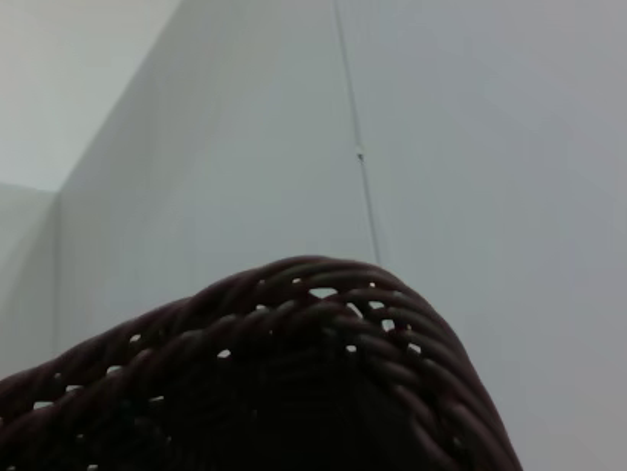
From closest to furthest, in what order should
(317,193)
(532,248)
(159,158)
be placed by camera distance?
(532,248)
(317,193)
(159,158)

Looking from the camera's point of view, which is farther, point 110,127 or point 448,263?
point 110,127

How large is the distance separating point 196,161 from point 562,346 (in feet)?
2.02

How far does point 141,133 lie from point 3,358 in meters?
0.36

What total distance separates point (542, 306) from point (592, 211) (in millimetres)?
72

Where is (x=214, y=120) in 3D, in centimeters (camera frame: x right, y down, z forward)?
(-11.9, -13.9, 111.1)

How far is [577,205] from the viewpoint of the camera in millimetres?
630

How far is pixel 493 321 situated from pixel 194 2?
778mm

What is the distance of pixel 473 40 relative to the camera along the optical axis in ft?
2.50

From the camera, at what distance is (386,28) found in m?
0.86

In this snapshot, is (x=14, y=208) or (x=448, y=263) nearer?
(x=448, y=263)

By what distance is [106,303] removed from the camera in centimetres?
121.9

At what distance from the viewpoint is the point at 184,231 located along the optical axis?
1092 millimetres

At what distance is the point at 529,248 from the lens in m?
0.65

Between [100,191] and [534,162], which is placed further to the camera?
[100,191]

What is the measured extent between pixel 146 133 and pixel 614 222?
0.81 meters

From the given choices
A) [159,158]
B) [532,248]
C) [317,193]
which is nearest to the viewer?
[532,248]

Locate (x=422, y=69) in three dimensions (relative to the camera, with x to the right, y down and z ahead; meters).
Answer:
(0.095, -0.144, 0.803)

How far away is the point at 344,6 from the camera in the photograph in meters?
0.94

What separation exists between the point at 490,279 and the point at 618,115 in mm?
144

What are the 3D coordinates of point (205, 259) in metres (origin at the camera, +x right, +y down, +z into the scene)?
(-0.120, 0.026, 1.023)

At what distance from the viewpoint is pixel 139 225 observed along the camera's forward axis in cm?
120.5

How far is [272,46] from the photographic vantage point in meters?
1.04
